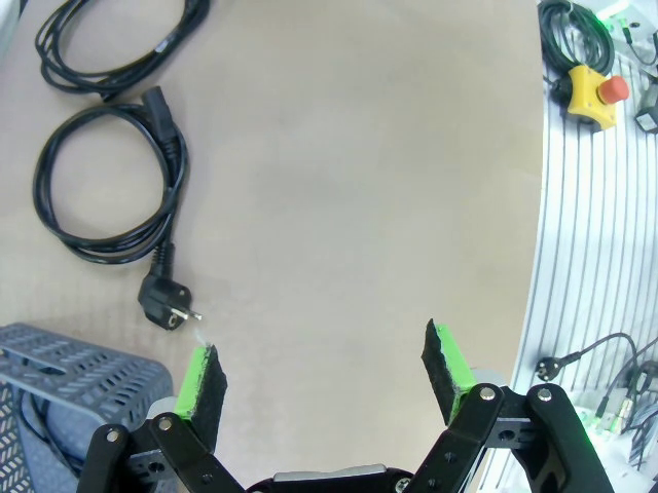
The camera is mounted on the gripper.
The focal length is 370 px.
Checking: how far is the black plug seen at (165, 307) from the yellow stop button seen at (591, 89)? Measure in centimeters. Format: JSON
=> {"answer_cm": 58}
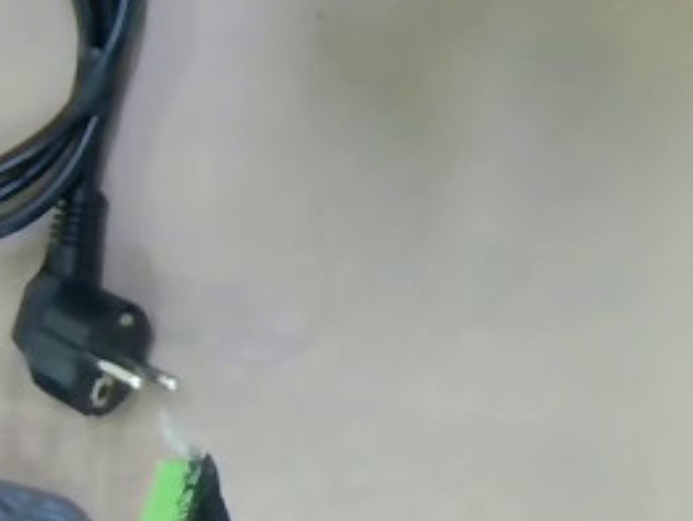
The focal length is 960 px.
Checking: how far is point (408, 249) from the plug seen at (85, 345)? Measure in centimeters. Format: JSON
=> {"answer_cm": 10}
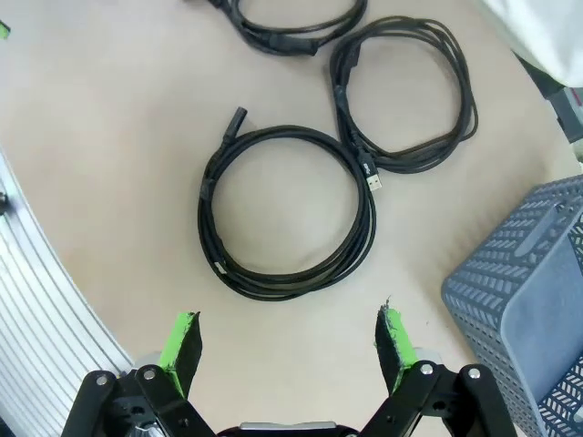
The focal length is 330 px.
Checking: how far is point (342, 300) from the back coil seen at (405, 91)? Measure in centimeters. Format: JSON
=> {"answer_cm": 23}
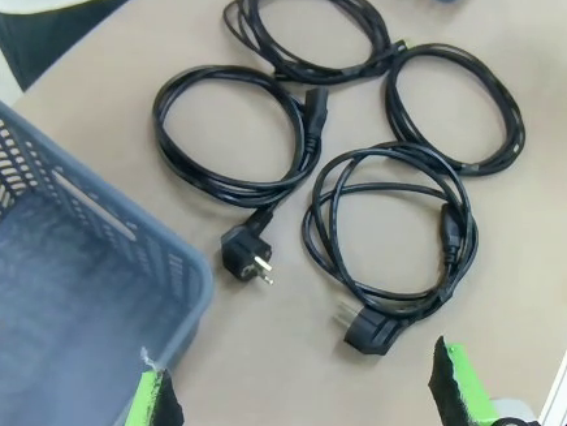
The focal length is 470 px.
Checking: how far is point (472, 98) from point (47, 252)? Measure in centimeters. Format: JSON
=> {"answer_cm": 46}
